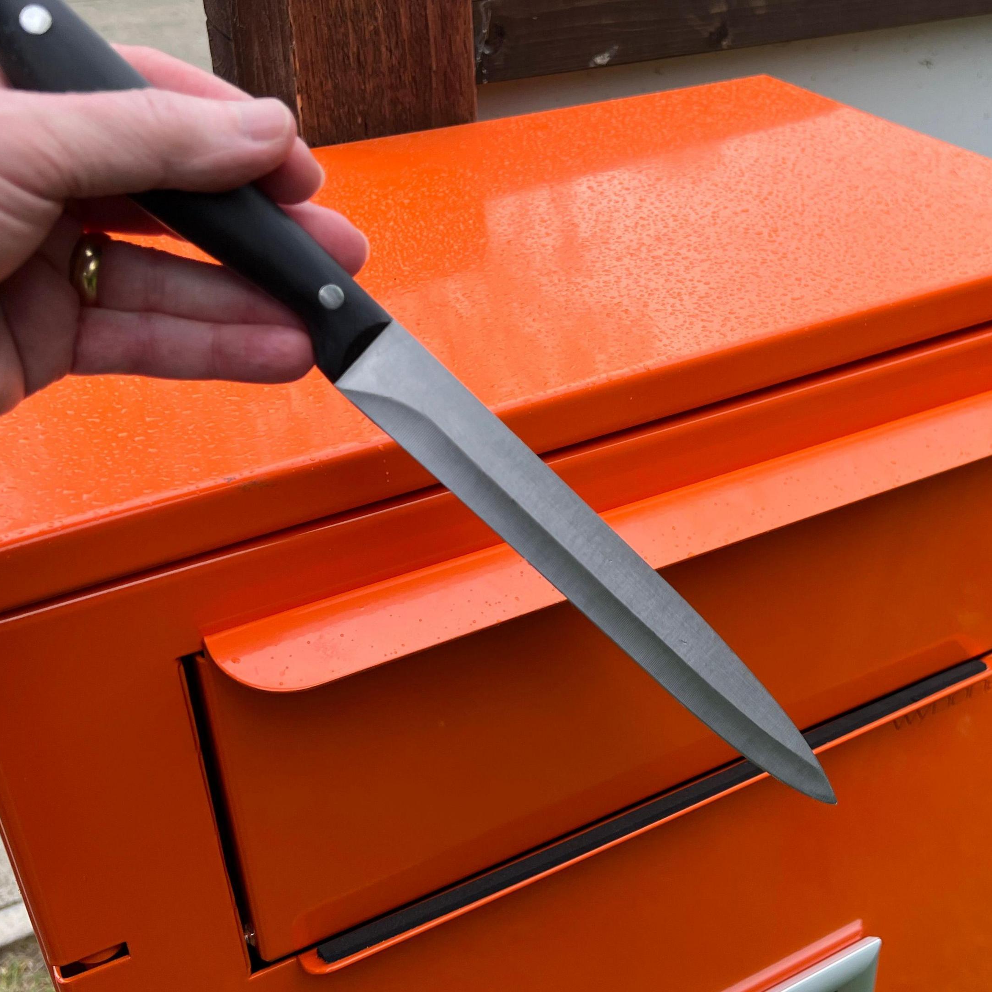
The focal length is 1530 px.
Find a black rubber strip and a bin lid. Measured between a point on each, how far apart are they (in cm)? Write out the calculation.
Black rubber strip: pixel (623, 821), depth ≈ 63.2 cm
Bin lid: pixel (526, 324), depth ≈ 57.6 cm
Offset across the image ≈ 20.2 cm
Depth offset = 63.2 - 57.6 = 5.6 cm
Distance = √(offset across the image² + depth offset²) = √(20.2² + 5.6²) = 21.0 cm
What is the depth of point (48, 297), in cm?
50.2
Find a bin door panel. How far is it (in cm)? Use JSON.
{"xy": [586, 708], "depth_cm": 59.3}
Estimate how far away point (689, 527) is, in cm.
56.3
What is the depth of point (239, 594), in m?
0.501
